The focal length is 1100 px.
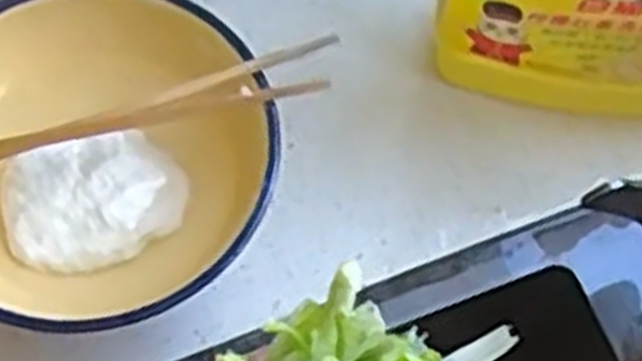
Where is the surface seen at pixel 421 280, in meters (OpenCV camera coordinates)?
(0.051, 0.050, 0.557)

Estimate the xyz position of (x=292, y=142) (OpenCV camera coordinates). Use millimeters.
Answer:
(-15, -20, 577)

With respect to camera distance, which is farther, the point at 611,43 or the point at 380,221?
the point at 380,221

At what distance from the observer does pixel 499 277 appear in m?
0.556

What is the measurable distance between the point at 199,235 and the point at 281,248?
0.155 ft

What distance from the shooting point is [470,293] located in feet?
1.827

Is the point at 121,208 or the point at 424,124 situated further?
the point at 424,124

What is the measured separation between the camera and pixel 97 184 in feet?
1.716

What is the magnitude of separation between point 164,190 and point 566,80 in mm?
206

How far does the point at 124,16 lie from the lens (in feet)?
1.737

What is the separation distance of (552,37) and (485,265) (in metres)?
0.120

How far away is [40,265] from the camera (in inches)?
20.54

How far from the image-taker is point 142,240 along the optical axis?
0.526 m

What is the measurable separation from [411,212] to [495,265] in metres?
0.050

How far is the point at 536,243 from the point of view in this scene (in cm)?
56.2

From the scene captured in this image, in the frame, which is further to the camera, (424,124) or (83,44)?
(424,124)

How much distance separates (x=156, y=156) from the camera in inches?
21.43

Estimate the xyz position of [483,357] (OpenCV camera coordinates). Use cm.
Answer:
(6.9, 7.5, 46.8)

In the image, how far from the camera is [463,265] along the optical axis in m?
0.559

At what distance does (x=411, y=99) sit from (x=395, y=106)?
0.010m

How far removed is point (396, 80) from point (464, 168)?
2.43 inches
